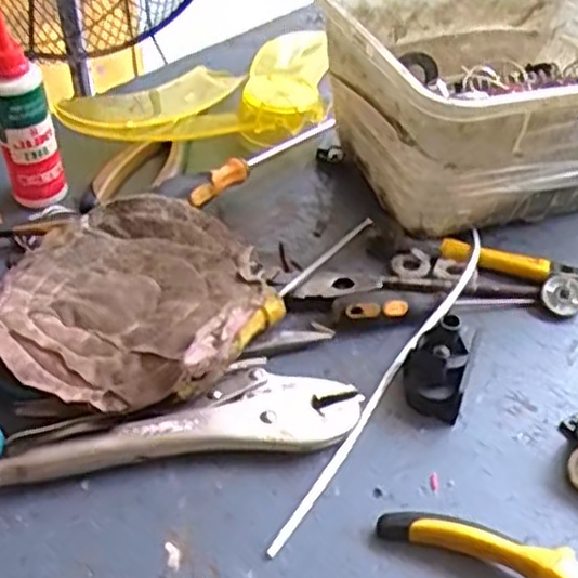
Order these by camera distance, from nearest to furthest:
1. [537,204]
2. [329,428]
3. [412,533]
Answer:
[412,533], [329,428], [537,204]

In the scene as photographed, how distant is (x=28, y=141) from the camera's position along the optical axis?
579mm

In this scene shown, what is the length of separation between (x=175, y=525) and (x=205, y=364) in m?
0.091

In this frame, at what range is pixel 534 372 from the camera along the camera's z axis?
0.511m

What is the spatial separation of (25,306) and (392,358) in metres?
0.242

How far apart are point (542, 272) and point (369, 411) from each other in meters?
0.177

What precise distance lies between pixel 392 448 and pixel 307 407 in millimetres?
55

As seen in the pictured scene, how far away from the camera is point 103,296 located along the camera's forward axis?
51.1 cm

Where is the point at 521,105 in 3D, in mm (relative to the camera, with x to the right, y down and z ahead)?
(143, -113, 491)

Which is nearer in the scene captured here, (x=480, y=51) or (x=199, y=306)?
(x=199, y=306)

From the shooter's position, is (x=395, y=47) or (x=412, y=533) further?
(x=395, y=47)

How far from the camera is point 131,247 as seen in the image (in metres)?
0.550

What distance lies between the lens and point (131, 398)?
449 mm

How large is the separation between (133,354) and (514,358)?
247 mm

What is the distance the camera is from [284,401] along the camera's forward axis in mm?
476

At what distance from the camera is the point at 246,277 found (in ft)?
1.704

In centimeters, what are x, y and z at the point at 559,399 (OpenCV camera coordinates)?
(17.0, 7.0, 49.5)

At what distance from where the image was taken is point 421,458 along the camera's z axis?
46.1cm

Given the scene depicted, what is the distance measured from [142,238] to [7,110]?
0.132 metres

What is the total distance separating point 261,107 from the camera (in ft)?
2.197

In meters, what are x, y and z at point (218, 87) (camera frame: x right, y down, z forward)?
(-0.067, -0.190, 0.746)

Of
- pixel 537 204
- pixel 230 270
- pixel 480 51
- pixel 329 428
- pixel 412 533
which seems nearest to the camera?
pixel 412 533

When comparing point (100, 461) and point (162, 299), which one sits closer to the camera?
point (100, 461)
